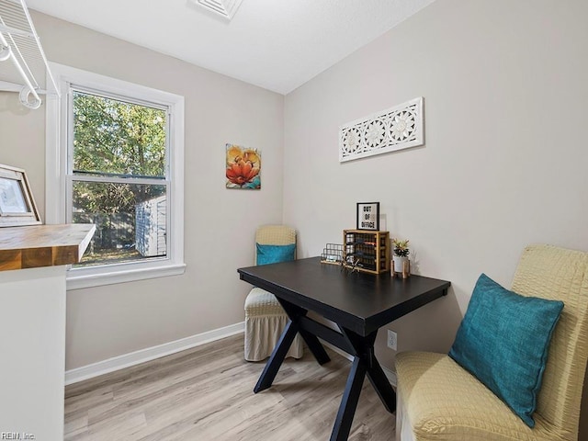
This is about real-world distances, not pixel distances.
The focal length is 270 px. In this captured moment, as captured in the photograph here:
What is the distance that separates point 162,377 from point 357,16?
2.85 meters

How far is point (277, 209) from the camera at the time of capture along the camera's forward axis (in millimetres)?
2926

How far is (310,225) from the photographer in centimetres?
259

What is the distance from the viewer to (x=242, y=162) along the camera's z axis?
2631 millimetres

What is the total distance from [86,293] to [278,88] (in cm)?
249

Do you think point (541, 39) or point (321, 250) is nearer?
point (541, 39)

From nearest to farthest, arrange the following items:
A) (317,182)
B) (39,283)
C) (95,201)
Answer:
1. (39,283)
2. (95,201)
3. (317,182)

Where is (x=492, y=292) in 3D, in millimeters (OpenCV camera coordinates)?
(906, 328, 1215)

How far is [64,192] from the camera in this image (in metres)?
1.88

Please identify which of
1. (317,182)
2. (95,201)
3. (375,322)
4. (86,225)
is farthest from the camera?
(317,182)

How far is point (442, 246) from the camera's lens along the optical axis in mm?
1632

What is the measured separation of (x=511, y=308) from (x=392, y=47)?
177 centimetres

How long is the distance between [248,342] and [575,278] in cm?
194

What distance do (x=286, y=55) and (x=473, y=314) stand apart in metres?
2.24

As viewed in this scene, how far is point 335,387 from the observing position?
1.83 m

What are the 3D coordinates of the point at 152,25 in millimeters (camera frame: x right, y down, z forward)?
(-993, -1366, 1867)

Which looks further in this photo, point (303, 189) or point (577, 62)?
point (303, 189)

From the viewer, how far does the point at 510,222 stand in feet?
4.49

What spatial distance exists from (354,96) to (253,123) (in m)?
1.06

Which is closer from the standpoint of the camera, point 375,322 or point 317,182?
point 375,322

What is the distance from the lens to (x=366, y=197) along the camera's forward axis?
2.06m

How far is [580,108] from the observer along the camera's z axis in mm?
1169

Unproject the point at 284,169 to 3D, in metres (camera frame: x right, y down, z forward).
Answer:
(-0.11, -0.56, 2.94)
